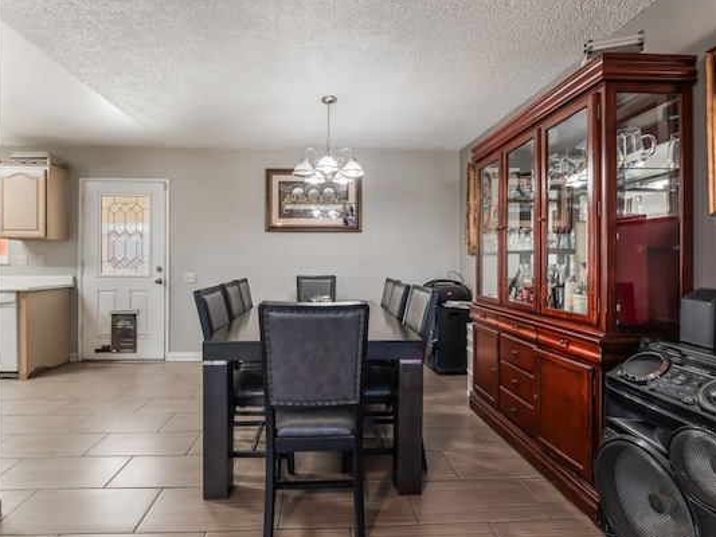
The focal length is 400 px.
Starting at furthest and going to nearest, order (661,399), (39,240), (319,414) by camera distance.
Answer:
(39,240)
(319,414)
(661,399)

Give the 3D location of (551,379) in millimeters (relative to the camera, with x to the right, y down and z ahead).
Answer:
(1019, 586, 2169)

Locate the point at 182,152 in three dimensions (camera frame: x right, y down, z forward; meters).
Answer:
(-2.09, -1.38, 4.56)

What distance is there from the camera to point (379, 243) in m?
4.77

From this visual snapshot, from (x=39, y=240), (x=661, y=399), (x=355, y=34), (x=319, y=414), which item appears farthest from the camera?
(x=39, y=240)

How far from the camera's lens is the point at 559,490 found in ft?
6.91

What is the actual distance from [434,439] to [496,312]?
958 mm

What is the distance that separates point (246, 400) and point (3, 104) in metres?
3.54

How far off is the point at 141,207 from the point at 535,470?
4591 mm

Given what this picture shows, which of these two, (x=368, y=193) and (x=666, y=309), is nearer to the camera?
(x=666, y=309)

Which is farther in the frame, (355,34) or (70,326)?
(70,326)

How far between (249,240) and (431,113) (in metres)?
2.46

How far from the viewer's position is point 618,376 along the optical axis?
65.4 inches

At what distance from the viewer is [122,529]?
5.62ft

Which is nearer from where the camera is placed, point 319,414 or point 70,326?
point 319,414

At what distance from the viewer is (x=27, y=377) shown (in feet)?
12.4

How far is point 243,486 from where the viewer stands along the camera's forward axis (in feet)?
6.79

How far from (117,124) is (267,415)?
140 inches

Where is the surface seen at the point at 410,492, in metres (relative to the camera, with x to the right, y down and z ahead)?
(0.26, 1.13, 2.04)

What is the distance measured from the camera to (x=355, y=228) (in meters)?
4.71

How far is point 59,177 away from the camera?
4.28m

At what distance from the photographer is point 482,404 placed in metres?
3.02

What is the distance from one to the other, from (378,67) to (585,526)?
2.79m
